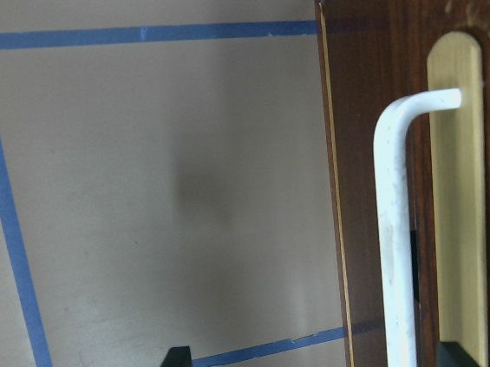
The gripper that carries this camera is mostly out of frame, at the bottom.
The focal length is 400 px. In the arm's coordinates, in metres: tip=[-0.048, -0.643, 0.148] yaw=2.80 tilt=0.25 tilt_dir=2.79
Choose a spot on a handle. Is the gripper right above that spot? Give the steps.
Handle: pixel (395, 119)
Where the gripper would land: (248, 263)
Gap right in the image ≈ 0.031 m
Gap up in the image ≈ 0.091 m
Image right, in the arm's axes = (cos(yaw), sin(yaw)) = (cos(2.80), sin(2.80)) = (-0.942, 0.335)
Image up, in the arm's axes = (-sin(yaw), cos(yaw)) = (-0.335, -0.942)
Move = gap right × image right + gap up × image up = 0.031 × (-0.942, 0.335) + 0.091 × (-0.335, -0.942) = (-0.060, -0.075) m
New position = tip + move = (-0.048, -0.643) + (-0.060, -0.075) = (-0.108, -0.718) m
Distance to move = √((-0.060)² + (-0.075)²) = 0.096 m
Lined up (within 0.02 m)? 0.096 ≥ 0.02, so no
